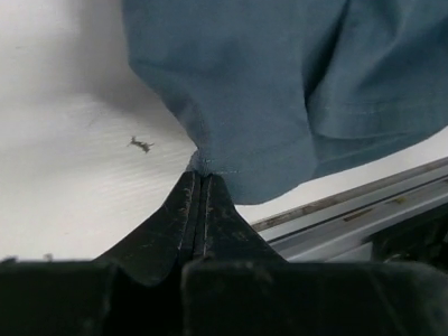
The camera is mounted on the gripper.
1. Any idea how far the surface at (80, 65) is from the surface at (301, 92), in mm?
119 mm
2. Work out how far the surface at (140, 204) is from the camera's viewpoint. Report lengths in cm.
23.6 cm
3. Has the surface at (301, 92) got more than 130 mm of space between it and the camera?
yes
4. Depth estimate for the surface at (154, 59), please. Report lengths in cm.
19.6 cm
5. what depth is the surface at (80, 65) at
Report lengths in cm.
19.0 cm
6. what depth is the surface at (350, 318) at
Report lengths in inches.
1.3 in
